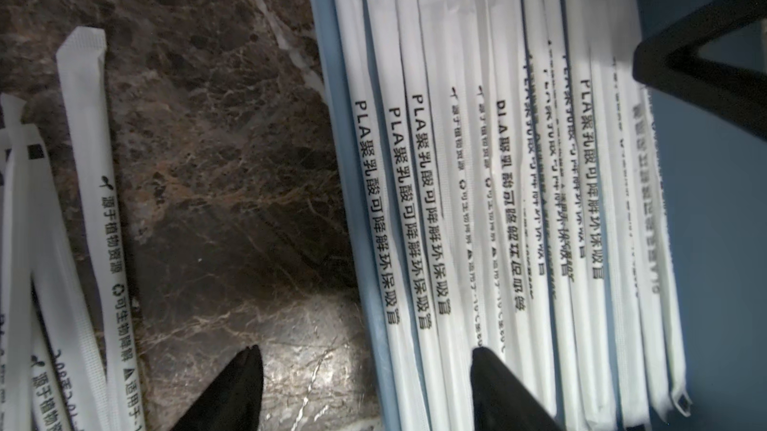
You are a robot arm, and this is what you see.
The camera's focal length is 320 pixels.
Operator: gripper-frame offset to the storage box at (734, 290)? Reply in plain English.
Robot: Go 17.0 cm to the right, 2.0 cm down and 4.7 cm forward.
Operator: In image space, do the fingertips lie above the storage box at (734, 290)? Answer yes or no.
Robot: No.
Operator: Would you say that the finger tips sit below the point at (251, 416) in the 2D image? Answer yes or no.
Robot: No.
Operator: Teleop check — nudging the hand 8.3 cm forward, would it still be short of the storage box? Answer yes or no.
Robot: No
